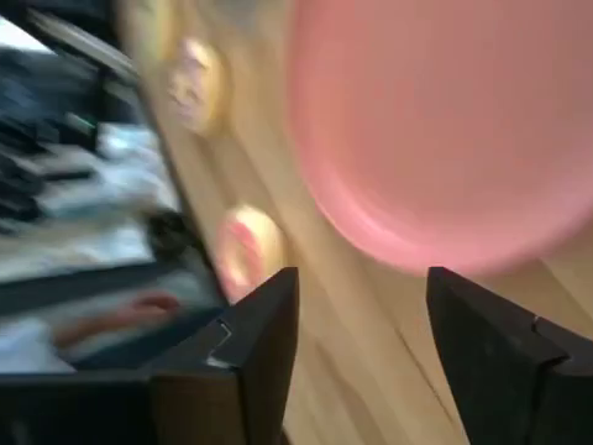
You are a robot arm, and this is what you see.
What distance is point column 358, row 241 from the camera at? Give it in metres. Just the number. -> 0.222
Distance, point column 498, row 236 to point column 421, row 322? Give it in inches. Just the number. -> 3.0
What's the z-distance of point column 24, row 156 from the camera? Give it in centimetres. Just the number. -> 73.0
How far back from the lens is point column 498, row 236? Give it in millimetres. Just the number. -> 163
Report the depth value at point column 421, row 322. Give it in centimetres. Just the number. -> 21.8
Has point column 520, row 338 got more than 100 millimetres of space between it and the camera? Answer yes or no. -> No.
